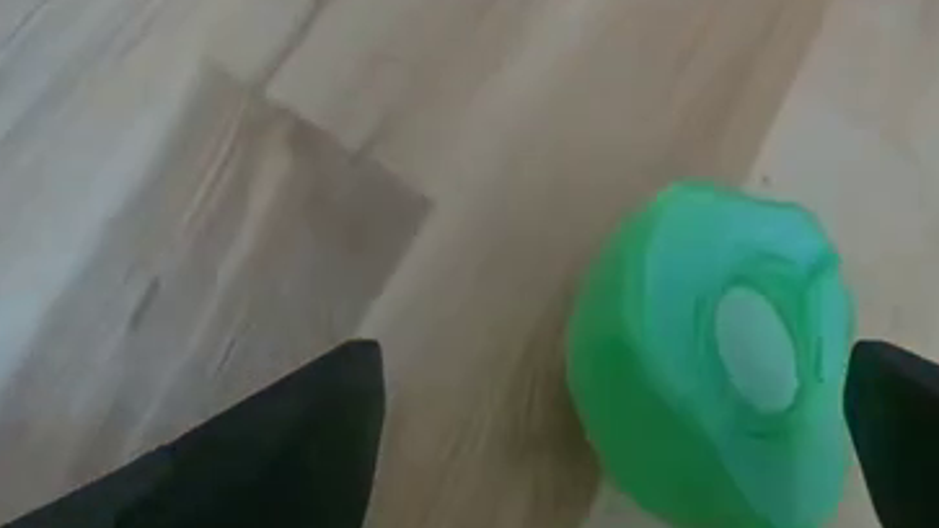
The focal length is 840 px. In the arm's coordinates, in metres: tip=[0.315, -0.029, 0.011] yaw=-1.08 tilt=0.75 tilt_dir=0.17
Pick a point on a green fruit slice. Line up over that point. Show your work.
Green fruit slice: at (717, 366)
Going straight down, the gripper lands at: (612, 386)
Offset right in the picture ≈ 0.015 m
Offset up in the picture ≈ 0.003 m
Picture right, in the arm's axes = (cos(yaw), sin(yaw)) = (cos(-1.08), sin(-1.08)) = (0.471, -0.882)
Picture up, in the arm's axes = (-sin(yaw), cos(yaw)) = (0.882, 0.471)
Move = offset right × picture right + offset up × picture up = 0.015 × (0.471, -0.882) + 0.003 × (0.882, 0.471) = (0.010, -0.012) m
Target = tip + move = (0.315, -0.029) + (0.010, -0.012) = (0.325, -0.041) m
Length of the move = √(0.010² + (-0.012)²) = 0.016 m
Lined up before the move (within 0.02 m)? 0.016 < 0.02, so yes
